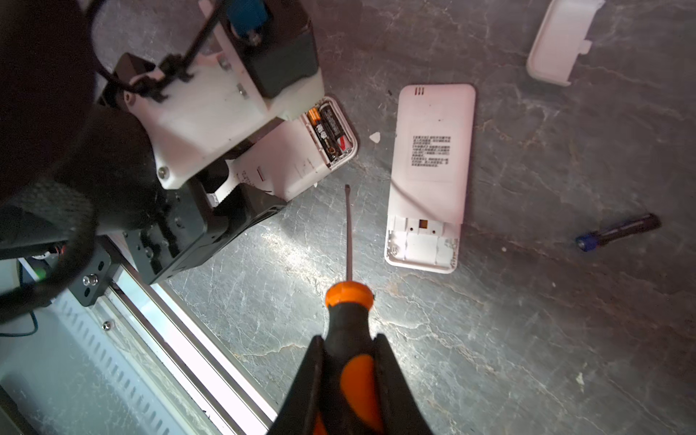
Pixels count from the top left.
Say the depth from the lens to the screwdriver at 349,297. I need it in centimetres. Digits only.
9.3

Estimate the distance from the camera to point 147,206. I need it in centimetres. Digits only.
12.0

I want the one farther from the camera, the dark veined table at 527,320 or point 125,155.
dark veined table at 527,320

